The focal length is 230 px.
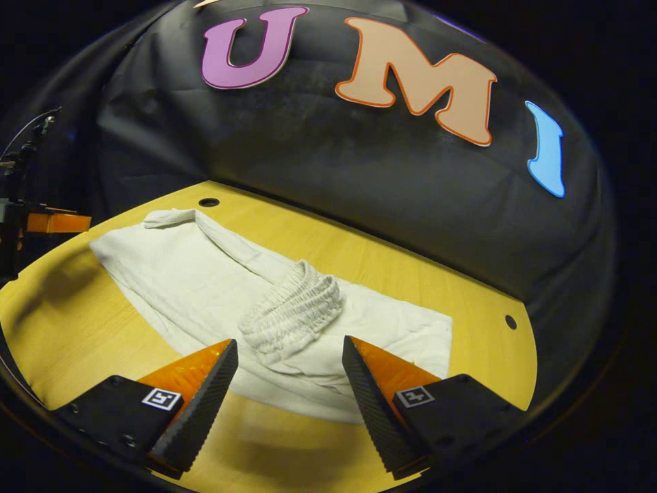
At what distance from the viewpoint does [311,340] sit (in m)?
0.228

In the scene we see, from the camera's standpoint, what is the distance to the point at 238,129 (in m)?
0.460

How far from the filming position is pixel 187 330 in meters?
0.214

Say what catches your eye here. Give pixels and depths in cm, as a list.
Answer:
- waist (295,308): 22.4 cm
- trousers (172,274): 28.4 cm
- cuff (169,218): 38.4 cm

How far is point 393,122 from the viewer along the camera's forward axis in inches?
14.58

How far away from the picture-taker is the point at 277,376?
19.6 centimetres

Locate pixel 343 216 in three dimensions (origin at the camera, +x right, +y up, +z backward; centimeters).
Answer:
(4.1, 8.8, -55.3)

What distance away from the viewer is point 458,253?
19.40 inches

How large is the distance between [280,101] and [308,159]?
17.5 centimetres

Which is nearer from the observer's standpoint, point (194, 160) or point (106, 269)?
point (106, 269)

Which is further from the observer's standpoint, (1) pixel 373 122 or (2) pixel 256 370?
(1) pixel 373 122

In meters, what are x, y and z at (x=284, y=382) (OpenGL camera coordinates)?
(-0.041, -0.168, -0.192)

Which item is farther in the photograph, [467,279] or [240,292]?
[467,279]

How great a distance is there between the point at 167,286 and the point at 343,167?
0.438 m

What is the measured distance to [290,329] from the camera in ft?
0.712

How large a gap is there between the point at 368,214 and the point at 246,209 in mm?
318

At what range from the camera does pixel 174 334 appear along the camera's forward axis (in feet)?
0.677

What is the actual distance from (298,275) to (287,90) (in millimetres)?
439
